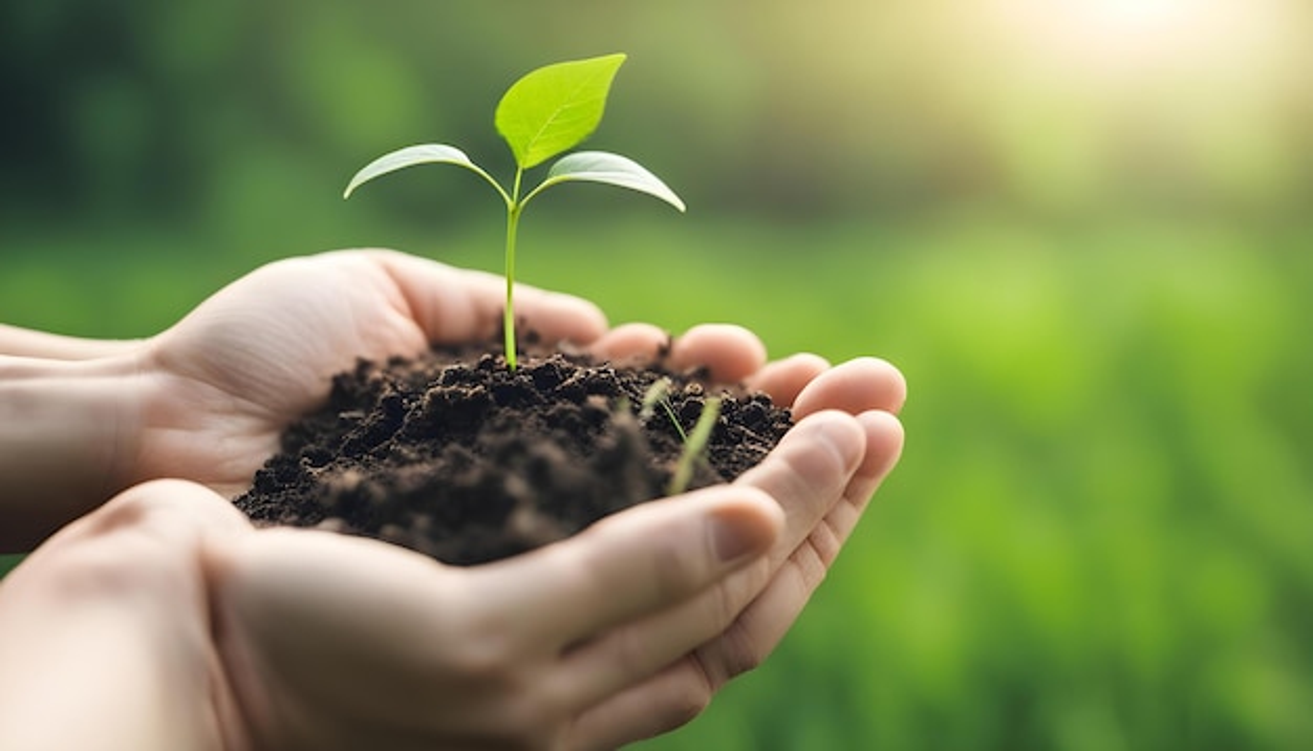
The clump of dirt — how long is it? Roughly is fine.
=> Best guess, 5 inches.
